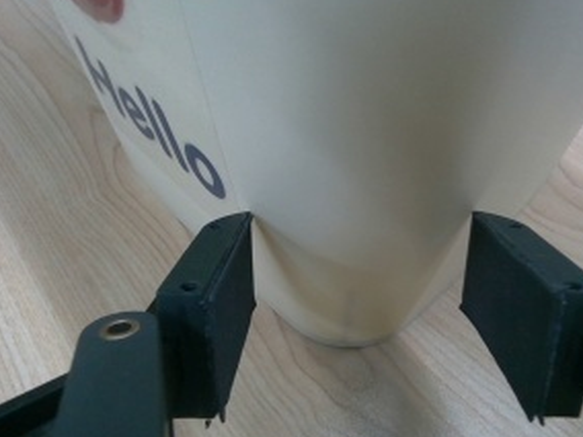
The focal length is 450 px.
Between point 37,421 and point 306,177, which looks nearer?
point 37,421

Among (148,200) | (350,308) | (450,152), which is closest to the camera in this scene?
(450,152)

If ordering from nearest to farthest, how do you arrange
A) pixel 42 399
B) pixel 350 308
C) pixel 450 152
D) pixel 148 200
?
1. pixel 42 399
2. pixel 450 152
3. pixel 350 308
4. pixel 148 200

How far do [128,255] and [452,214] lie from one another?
11.5 cm

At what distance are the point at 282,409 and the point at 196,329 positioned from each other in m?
0.064

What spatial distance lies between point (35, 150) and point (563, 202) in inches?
8.51

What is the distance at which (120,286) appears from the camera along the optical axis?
15.1 centimetres

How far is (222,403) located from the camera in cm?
7.6

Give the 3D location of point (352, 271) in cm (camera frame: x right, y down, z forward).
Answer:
(1.5, 1.3, 11.0)

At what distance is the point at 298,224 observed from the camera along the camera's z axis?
8.7 centimetres

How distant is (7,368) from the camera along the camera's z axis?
0.136 m

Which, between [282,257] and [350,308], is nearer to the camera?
[282,257]

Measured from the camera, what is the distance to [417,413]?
120mm

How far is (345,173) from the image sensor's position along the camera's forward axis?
89 millimetres

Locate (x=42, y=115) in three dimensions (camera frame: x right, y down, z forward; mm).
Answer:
(-113, -47, 211)

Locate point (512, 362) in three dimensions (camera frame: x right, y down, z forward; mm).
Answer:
(41, 27, 79)

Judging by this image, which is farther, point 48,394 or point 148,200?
point 148,200

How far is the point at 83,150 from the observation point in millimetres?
194

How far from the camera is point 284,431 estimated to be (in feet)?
0.391

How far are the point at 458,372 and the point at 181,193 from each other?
3.98 inches

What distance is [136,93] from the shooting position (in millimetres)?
118

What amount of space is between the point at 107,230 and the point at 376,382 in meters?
0.108
